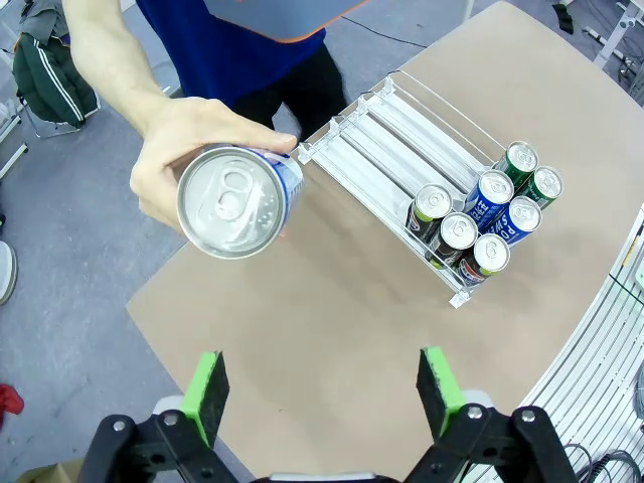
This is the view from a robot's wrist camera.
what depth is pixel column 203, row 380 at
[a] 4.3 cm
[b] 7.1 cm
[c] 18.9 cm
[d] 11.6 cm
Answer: d
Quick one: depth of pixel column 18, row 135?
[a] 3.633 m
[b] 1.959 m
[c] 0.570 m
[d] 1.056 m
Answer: b
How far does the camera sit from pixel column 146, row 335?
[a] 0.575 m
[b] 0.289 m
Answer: a
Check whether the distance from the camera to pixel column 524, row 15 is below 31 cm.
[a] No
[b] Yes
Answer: a
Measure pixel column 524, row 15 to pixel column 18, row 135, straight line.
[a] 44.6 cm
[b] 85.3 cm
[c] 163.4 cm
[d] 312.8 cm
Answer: d
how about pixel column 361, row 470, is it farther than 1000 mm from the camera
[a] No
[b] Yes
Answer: a
